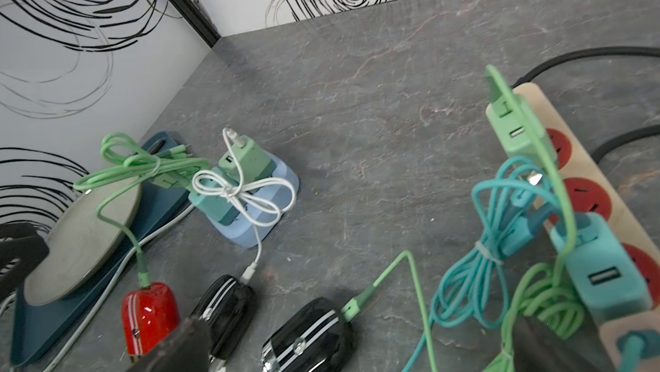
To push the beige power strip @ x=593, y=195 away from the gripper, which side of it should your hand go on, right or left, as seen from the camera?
left
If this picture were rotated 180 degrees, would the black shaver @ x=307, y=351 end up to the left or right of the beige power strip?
right
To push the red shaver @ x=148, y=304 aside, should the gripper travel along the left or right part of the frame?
left
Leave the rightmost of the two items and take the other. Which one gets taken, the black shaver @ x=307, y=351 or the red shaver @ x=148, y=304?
the red shaver
